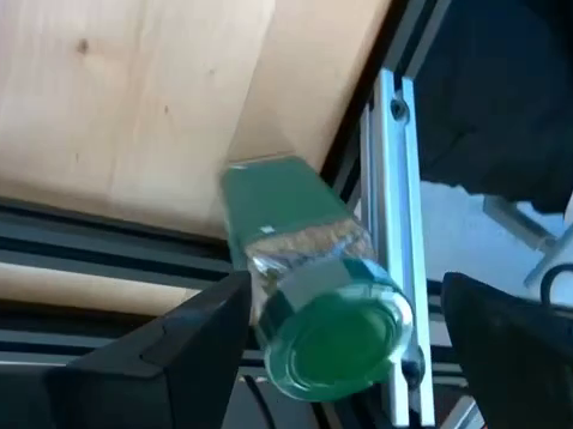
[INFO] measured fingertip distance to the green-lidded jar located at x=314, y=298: 1.1 centimeters
